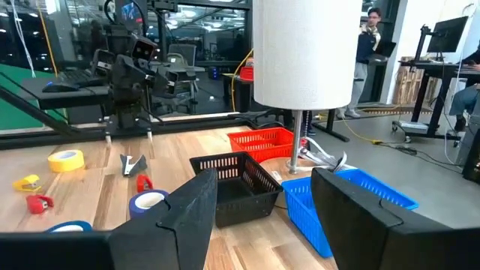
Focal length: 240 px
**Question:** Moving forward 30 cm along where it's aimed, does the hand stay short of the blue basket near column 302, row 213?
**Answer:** no

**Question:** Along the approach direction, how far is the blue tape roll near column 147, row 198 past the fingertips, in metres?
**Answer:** approximately 0.226 m

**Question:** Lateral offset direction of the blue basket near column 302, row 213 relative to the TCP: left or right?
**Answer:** right

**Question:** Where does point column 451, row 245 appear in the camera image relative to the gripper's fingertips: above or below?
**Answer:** below

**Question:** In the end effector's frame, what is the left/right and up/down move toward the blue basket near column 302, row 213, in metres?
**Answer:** right: 0.064 m, down: 0.148 m

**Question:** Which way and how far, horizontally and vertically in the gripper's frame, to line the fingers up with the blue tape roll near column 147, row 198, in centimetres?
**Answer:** left: 16.4 cm, down: 17.1 cm

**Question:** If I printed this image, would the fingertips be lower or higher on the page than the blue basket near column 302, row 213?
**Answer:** higher

